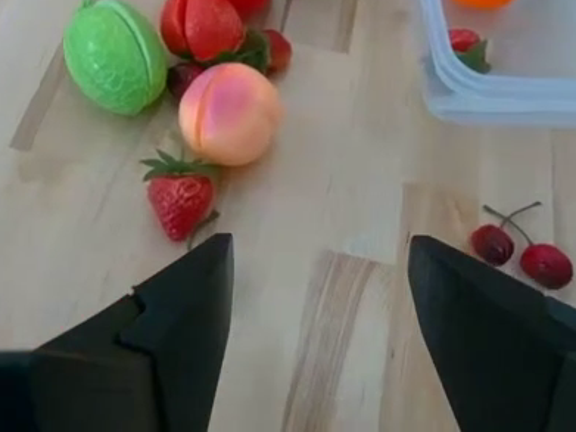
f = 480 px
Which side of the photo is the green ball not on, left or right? Right.
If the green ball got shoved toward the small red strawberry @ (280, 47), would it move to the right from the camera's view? Yes.
